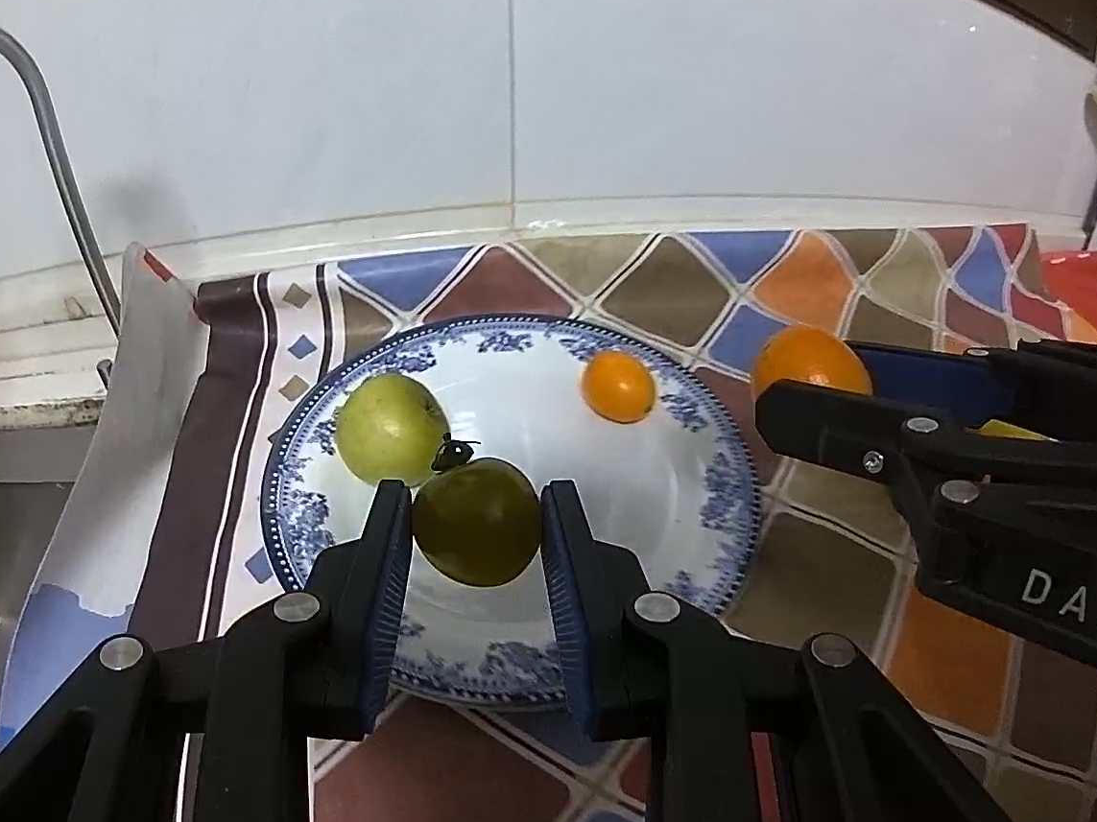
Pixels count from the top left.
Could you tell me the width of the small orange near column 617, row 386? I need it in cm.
Around 3.8 cm, I'd say.
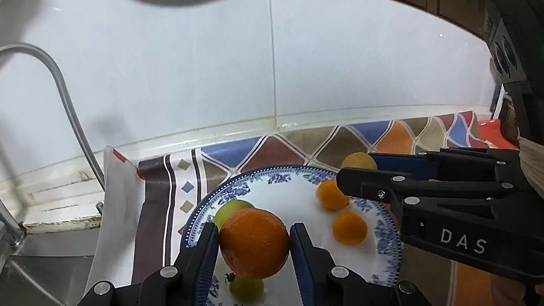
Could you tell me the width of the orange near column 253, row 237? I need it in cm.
Around 3.5 cm, I'd say.
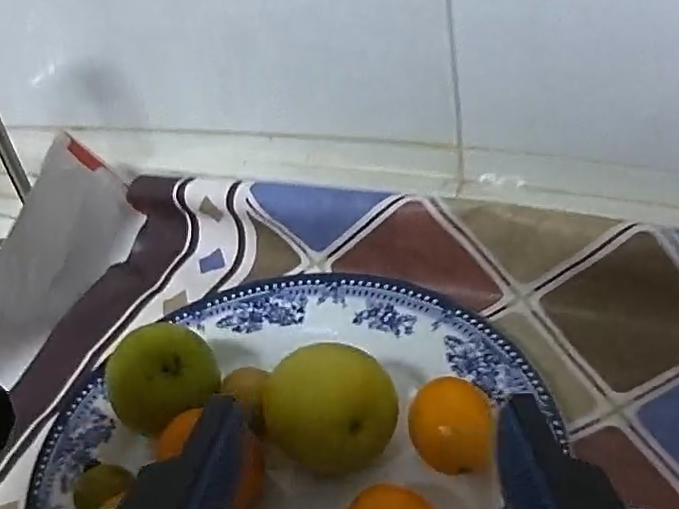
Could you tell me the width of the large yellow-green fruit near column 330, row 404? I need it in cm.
Around 5.0 cm, I'd say.
